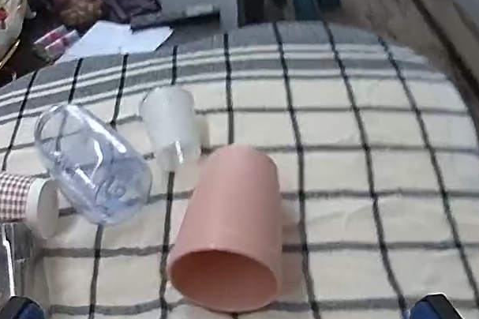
The pink cup at (x=230, y=231) is the goal: which vertical direction on screen gets the small translucent cup at (x=170, y=119) there?
=> down
Is the small translucent cup at (x=170, y=119) narrow enough for fingers limited to a 2.1 cm opening? Write 1 for yes and 0 for no.
=> 0
The gripper's maximum opening is 10 cm. Is the pink cup at (x=230, y=231) too wide to go between the fingers? Write 1 for yes and 0 for no.
=> 0
